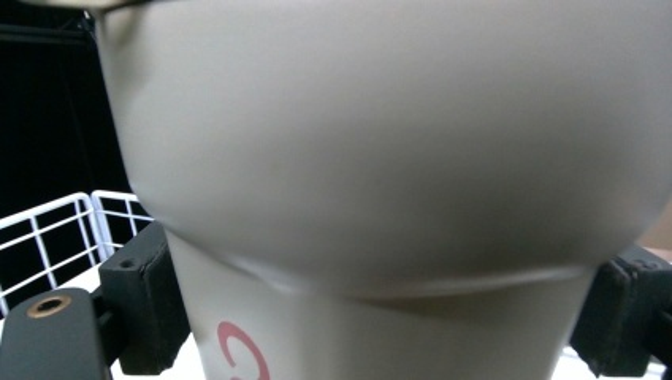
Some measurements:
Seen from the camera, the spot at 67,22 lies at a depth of 100cm.
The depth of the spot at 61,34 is 95cm.
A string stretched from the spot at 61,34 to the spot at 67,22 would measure 8cm.
